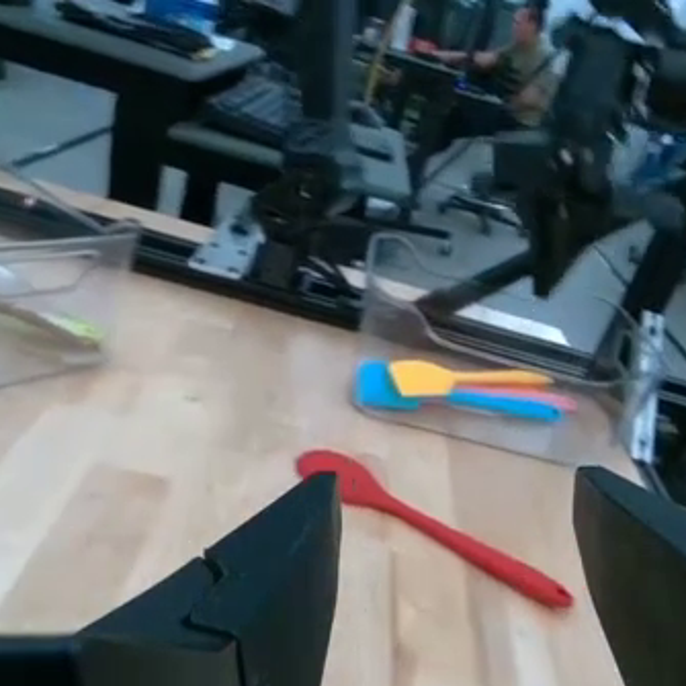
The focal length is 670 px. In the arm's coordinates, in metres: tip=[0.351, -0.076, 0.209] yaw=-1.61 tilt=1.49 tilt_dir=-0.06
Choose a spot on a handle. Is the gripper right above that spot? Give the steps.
Handle: pixel (541, 590)
Where the gripper would land: below the image
Gap right in the image ≈ 0.144 m
Gap up in the image ≈ 0.221 m
Image right, in the arm's axes = (cos(yaw), sin(yaw)) = (cos(-1.61), sin(-1.61)) = (-0.039, -0.999)
Image up, in the arm's axes = (-sin(yaw), cos(yaw)) = (0.999, -0.039)
Move = gap right · image right + gap up · image up = 0.144 · (-0.039, -0.999) + 0.221 · (0.999, -0.039) = (0.215, -0.152) m
Target = tip + move = (0.351, -0.076) + (0.215, -0.152) = (0.566, -0.228) m
Length of the move = √(0.215² + (-0.152)²) = 0.263 m
Lined up (within 0.02 m)? 0.263 ≥ 0.02, so no
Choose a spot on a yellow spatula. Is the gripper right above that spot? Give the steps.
Yellow spatula: pixel (422, 379)
Where the gripper would land: below the image
Gap right in the image ≈ 0.065 m
Gap up in the image ≈ 0.412 m
Image right, in the arm's axes = (cos(yaw), sin(yaw)) = (cos(-1.61), sin(-1.61)) = (-0.039, -0.999)
Image up, in the arm's axes = (-sin(yaw), cos(yaw)) = (0.999, -0.039)
Move = gap right · image right + gap up · image up = 0.065 · (-0.039, -0.999) + 0.412 · (0.999, -0.039) = (0.409, -0.081) m
Target = tip + move = (0.351, -0.076) + (0.409, -0.081) = (0.760, -0.157) m
Length of the move = √(0.409² + (-0.081)²) = 0.417 m
Lined up (within 0.02 m)? 0.417 ≥ 0.02, so no
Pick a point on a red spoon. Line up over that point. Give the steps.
Red spoon: pixel (365, 492)
Where the gripper would land: below the image
Gap right in the image ≈ 0.031 m
Gap up in the image ≈ 0.279 m
Image right, in the arm's axes = (cos(yaw), sin(yaw)) = (cos(-1.61), sin(-1.61)) = (-0.039, -0.999)
Image up, in the arm's axes = (-sin(yaw), cos(yaw)) = (0.999, -0.039)
Move = gap right · image right + gap up · image up = 0.031 · (-0.039, -0.999) + 0.279 · (0.999, -0.039) = (0.278, -0.042) m
Target = tip + move = (0.351, -0.076) + (0.278, -0.042) = (0.629, -0.118) m
Length of the move = √(0.278² + (-0.042)²) = 0.281 m
Already lined up (within 0.02 m)? 0.281 ≥ 0.02, so no
